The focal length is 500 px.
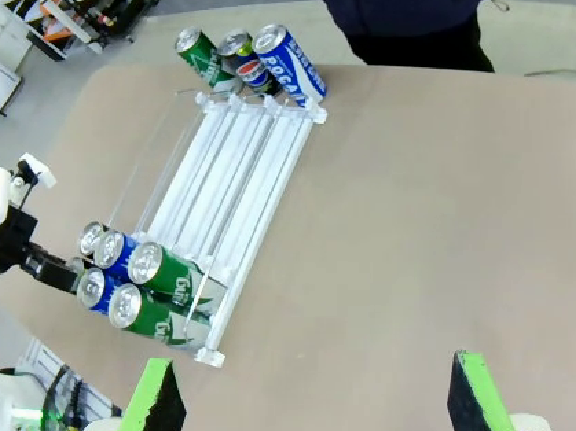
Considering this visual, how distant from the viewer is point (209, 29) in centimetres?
257.2

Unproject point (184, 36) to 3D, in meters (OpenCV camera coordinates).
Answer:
(-0.163, -0.276, 0.729)

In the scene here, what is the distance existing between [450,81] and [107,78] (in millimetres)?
791

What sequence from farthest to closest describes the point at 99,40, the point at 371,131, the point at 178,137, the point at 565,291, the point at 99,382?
the point at 99,40, the point at 178,137, the point at 99,382, the point at 371,131, the point at 565,291

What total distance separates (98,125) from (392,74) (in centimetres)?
64.4

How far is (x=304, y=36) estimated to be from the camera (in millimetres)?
2165

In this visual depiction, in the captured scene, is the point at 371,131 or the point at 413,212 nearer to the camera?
the point at 413,212

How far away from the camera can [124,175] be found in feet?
2.886

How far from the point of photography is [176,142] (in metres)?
0.838

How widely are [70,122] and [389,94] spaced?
777 millimetres

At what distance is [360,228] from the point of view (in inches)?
23.45

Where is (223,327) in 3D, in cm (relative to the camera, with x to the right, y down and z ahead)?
(-8.5, 14.4, 63.2)

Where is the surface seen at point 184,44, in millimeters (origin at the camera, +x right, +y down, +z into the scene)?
(-161, -260, 724)

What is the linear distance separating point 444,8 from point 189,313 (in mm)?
642

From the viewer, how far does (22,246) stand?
1.769 feet

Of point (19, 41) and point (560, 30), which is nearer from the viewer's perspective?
point (560, 30)

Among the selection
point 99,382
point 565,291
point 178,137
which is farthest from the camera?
point 178,137

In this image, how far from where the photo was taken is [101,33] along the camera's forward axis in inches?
116.28

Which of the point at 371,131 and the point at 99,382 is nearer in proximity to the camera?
the point at 371,131

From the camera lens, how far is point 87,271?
59.9cm

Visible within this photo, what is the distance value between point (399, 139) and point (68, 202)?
0.674m

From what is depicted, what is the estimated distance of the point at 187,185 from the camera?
77.2cm

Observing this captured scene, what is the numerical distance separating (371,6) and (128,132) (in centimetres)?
51.2
